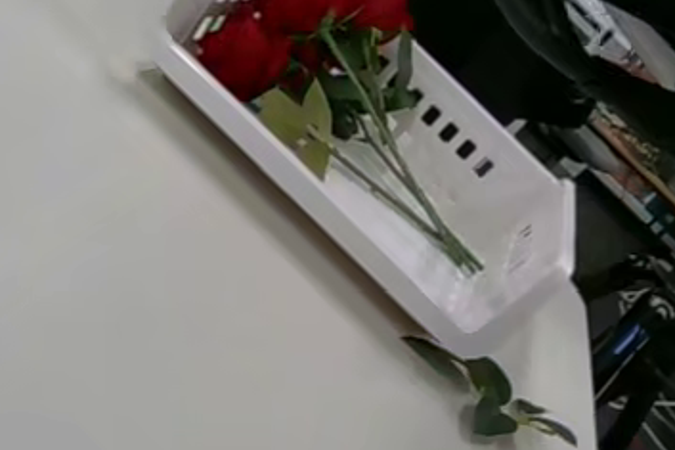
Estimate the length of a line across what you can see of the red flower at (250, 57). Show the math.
Actual size ≈ 6.0 cm
Edge pixels: (222, 28), (274, 81)
Size in pixels = sqrt((274 - 222)^2 + (81 - 28)^2) = 74 px
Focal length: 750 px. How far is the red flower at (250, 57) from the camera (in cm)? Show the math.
Distance = focal length * actual size / size in pixels = 750 * 6.0 / 74 = 60.8 cm
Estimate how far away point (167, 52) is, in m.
0.543
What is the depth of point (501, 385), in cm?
58.9
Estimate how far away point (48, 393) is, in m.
0.315
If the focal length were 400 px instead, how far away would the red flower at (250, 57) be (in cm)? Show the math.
Distance = focal length * actual size / size in pixels = 400 * 6.0 / 74 = 32.4 cm
